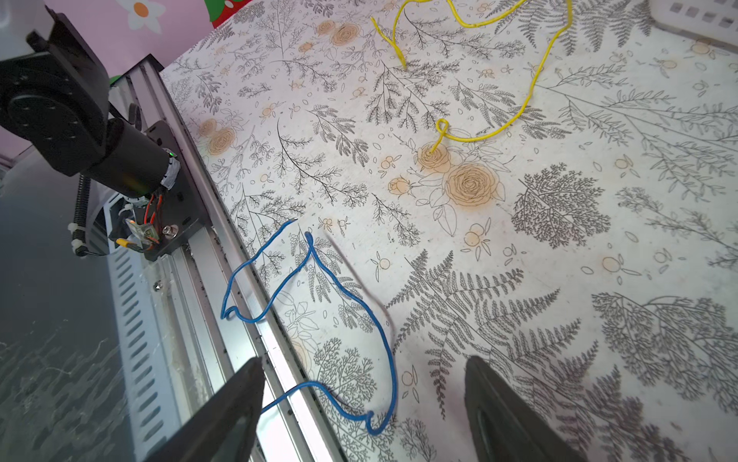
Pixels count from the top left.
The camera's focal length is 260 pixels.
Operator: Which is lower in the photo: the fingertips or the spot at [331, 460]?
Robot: the spot at [331, 460]
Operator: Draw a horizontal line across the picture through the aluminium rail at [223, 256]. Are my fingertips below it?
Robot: yes
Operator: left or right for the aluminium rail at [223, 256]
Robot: left
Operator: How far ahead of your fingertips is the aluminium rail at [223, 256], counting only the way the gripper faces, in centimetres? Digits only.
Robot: 15.2
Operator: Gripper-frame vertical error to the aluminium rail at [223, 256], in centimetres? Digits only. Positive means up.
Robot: -5.2
